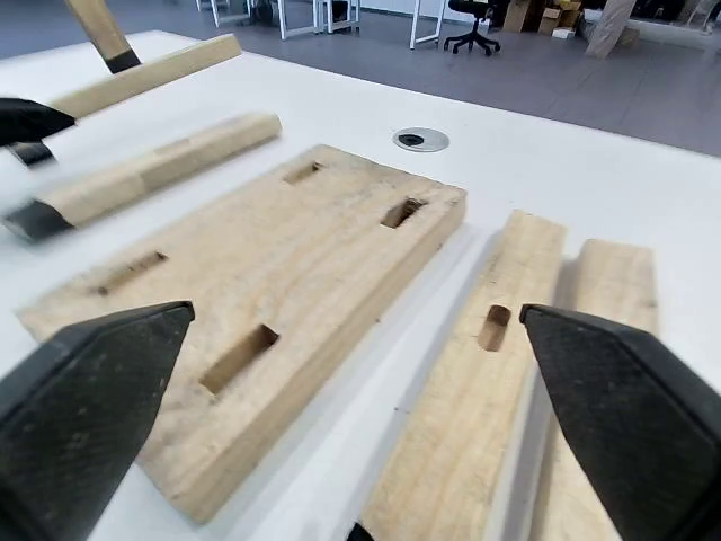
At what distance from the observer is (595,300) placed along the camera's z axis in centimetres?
17.4

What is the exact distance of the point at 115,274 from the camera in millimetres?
181

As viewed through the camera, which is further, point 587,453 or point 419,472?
point 419,472

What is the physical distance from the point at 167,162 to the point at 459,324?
0.262 m

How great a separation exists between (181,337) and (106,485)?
0.035m

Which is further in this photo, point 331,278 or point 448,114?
point 448,114

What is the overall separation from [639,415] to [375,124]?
0.393 metres

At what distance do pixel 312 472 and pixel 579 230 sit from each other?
0.236 metres

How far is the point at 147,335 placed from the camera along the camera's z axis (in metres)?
0.074

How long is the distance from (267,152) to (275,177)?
10.0 centimetres

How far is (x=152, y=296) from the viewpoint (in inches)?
6.67

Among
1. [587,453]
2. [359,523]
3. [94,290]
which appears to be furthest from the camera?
[94,290]

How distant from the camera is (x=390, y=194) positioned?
234mm

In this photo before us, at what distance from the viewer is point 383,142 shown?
353 mm

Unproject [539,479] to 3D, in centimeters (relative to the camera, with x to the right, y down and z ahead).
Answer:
(6.6, 7.0, 12.6)

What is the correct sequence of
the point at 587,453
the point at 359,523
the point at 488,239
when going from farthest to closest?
the point at 488,239
the point at 359,523
the point at 587,453

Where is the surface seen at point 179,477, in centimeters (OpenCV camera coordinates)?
(-5.9, 6.2, 11.3)

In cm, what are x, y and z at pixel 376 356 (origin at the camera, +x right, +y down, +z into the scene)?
(0.9, 3.3, 17.0)

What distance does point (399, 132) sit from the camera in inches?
14.63

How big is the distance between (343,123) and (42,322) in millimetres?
334

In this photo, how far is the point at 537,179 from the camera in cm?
29.5

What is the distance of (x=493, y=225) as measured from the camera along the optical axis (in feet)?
0.811
